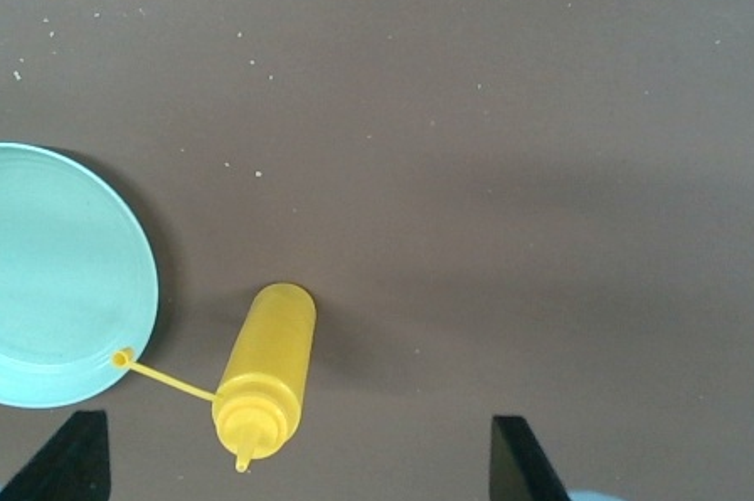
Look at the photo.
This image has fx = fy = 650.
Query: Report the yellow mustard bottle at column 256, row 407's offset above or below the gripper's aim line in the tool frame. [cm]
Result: down: 7.2
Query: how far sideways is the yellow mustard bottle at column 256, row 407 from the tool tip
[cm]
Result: left: 3.6
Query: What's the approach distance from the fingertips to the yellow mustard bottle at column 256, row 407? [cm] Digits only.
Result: 16.7
